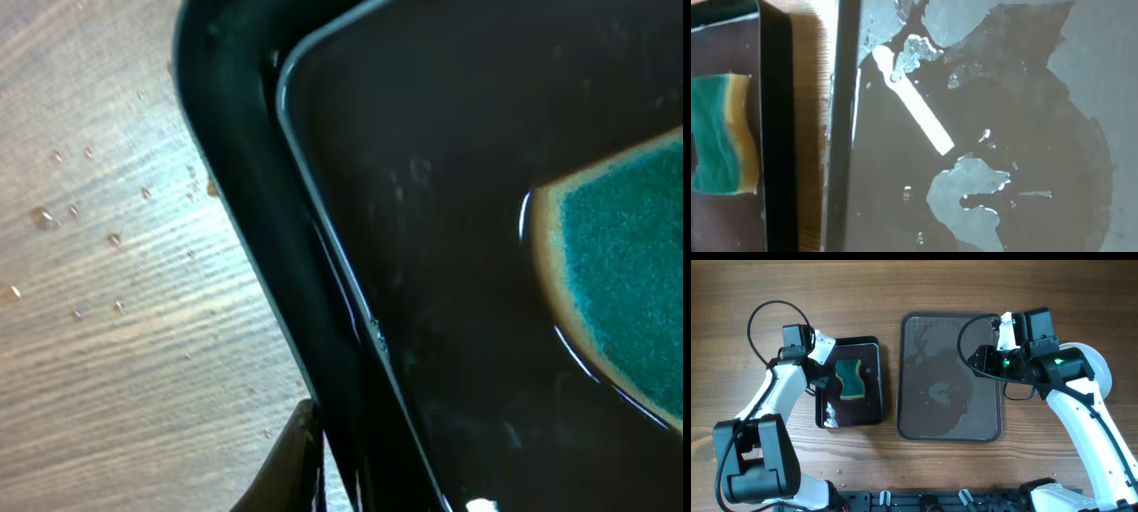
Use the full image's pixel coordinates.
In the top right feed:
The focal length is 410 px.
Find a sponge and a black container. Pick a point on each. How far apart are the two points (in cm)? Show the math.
Sponge: pixel (719, 130), depth ≈ 37.8 cm
Black container: pixel (778, 139), depth ≈ 36.1 cm
Gap in the image plane ≈ 6.3 cm
Depth gap = 37.8 - 36.1 = 1.7 cm
Straight-line distance = √(gap in the image plane² + depth gap²) = √(6.3² + 1.7²) = 6.5 cm
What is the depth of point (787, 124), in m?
0.369
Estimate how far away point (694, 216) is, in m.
0.444
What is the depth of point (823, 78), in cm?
36.2
